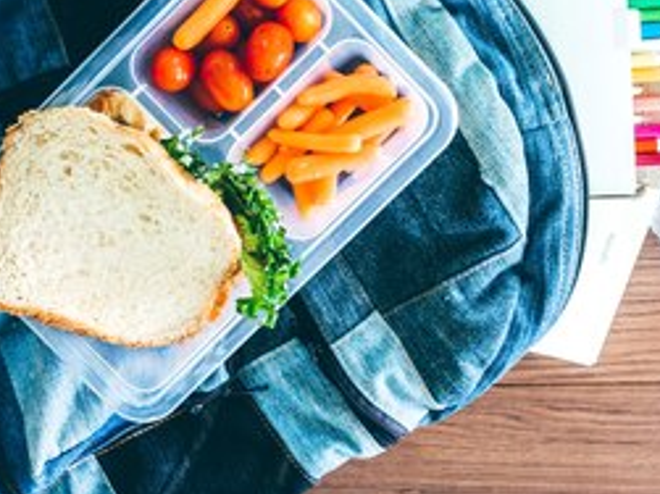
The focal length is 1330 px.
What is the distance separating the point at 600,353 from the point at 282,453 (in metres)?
0.21

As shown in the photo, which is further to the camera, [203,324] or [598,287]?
[598,287]

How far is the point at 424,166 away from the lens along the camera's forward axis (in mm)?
665

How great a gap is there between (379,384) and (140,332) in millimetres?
131

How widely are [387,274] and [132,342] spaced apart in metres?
0.14

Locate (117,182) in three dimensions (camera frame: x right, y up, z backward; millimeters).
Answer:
(-100, 30, -627)

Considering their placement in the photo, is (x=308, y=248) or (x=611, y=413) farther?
(x=611, y=413)

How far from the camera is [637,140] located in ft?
2.46

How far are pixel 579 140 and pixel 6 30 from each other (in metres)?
0.30

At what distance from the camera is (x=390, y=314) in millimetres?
696

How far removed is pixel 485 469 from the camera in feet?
2.72

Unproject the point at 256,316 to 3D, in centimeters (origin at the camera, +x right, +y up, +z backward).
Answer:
(-3, -3, -63)

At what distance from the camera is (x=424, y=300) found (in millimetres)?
688

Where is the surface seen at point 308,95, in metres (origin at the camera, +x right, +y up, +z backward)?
(-0.01, 0.07, -0.64)

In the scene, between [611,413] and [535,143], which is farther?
[611,413]

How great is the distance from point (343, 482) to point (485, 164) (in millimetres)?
257

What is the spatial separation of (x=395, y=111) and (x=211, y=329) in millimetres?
141

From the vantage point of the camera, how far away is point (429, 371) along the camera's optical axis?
70 cm

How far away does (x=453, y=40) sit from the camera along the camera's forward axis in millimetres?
658

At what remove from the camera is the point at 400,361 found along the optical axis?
0.70 metres

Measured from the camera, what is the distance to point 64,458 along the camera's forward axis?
696 mm
